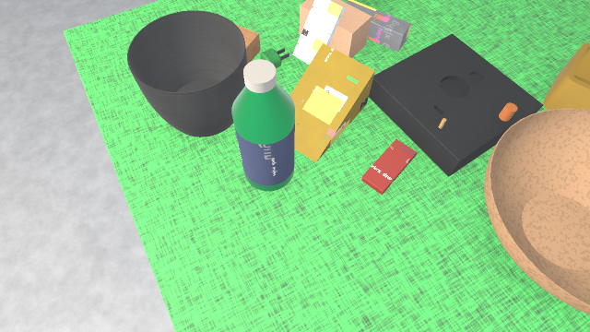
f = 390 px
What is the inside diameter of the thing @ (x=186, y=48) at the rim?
13.7 centimetres
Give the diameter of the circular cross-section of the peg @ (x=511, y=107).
1.4 centimetres
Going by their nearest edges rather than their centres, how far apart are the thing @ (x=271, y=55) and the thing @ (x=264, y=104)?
13.8 centimetres
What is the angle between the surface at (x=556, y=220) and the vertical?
90°
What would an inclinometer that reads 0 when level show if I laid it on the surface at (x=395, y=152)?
0°
